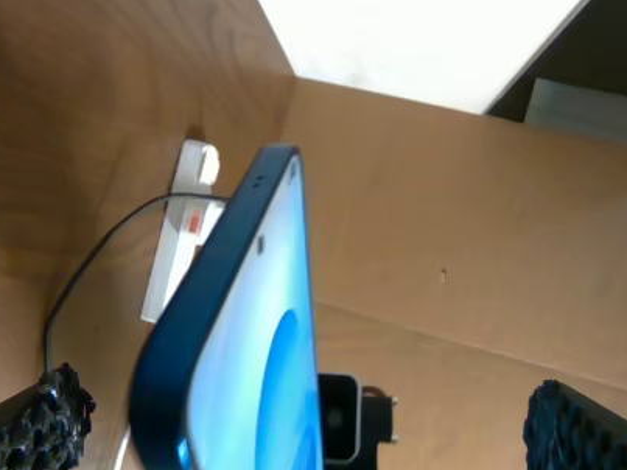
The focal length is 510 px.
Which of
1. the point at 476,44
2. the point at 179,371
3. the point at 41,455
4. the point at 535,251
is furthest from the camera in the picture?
the point at 535,251

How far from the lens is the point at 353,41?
2.388 feet

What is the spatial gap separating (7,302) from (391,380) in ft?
2.35

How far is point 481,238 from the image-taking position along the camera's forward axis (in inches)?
35.66

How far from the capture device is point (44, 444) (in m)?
0.08

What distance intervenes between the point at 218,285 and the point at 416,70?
78.0cm

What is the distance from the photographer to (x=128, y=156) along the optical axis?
447 mm

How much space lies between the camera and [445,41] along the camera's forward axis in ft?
2.14

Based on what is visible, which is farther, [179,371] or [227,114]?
[227,114]

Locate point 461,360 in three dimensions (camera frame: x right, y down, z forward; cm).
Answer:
(26.4, 22.4, 90.7)

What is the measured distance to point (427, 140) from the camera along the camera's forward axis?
927 mm

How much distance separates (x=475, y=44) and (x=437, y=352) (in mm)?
530

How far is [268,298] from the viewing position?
97 millimetres

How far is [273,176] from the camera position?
99 mm

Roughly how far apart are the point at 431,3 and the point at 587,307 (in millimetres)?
601

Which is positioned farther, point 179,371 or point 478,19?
point 478,19

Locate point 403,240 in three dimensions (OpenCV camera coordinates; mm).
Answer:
(165, 10, 928)

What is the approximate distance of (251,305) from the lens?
0.09 meters

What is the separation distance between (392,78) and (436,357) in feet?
1.62

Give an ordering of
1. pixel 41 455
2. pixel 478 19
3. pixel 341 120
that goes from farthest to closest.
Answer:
pixel 341 120 → pixel 478 19 → pixel 41 455

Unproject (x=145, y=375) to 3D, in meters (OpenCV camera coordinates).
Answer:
(-0.021, 0.017, 0.062)

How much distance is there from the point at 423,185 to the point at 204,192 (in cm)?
47.8
